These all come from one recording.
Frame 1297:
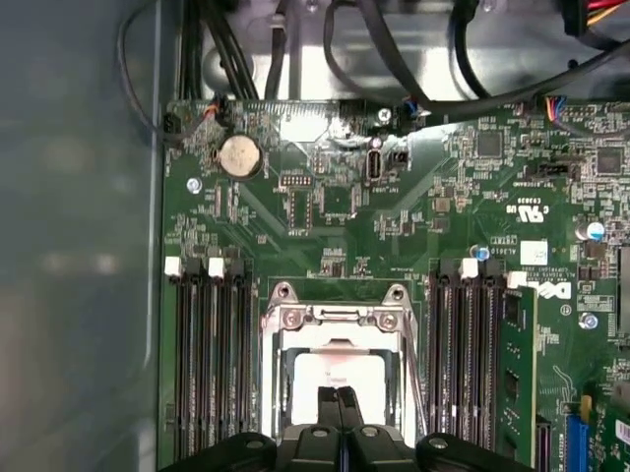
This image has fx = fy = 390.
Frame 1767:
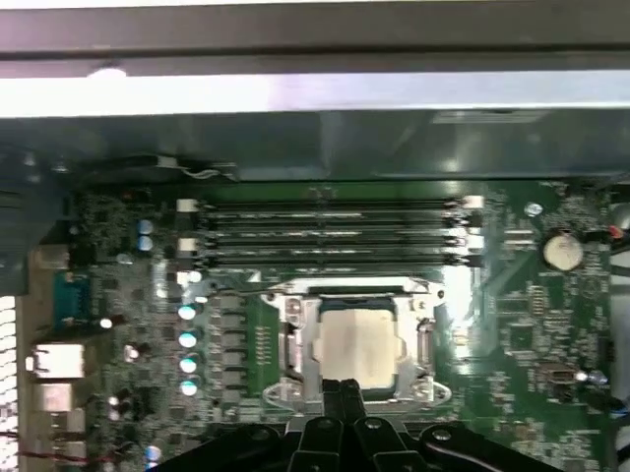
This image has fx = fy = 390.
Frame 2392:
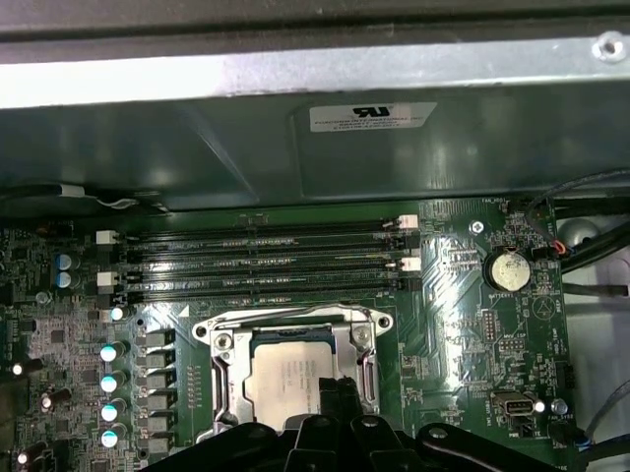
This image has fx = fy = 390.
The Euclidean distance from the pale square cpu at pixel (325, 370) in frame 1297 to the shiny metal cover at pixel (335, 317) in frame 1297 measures 2.5cm.
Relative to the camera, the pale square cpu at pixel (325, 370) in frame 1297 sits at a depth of 18.4cm.
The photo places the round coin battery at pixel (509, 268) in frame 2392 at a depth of 19.9cm.
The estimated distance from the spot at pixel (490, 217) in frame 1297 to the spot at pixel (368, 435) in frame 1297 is 12.7cm.
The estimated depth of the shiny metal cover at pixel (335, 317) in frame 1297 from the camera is 18.8cm.
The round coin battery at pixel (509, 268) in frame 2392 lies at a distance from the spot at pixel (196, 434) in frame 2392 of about 18.1cm.
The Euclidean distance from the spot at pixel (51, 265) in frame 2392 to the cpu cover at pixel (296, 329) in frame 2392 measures 13.4cm.
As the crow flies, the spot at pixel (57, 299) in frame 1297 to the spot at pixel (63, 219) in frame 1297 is 2.6cm.
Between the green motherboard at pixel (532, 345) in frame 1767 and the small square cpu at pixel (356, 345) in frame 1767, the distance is 10.0cm.
